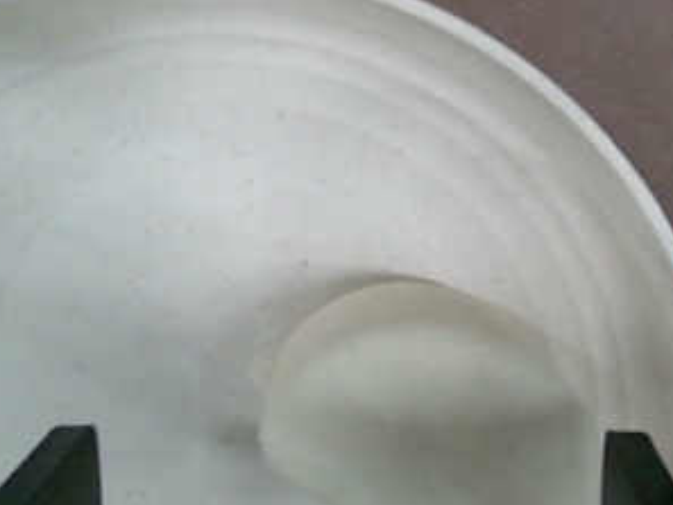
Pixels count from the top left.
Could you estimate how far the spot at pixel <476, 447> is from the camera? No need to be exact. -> Maybe 7 inches.
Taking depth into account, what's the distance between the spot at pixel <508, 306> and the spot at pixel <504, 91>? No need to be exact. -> That's roughly 2 inches.
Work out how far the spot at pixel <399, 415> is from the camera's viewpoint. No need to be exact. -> I'd estimate 7 inches.
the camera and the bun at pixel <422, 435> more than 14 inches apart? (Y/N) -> N
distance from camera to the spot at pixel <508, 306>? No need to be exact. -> 7 inches from the camera.
